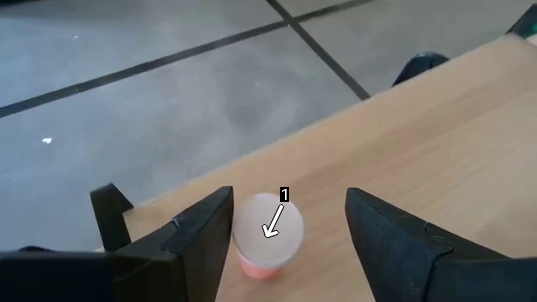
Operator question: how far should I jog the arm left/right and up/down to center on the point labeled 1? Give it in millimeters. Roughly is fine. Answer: left: 11; down: 5
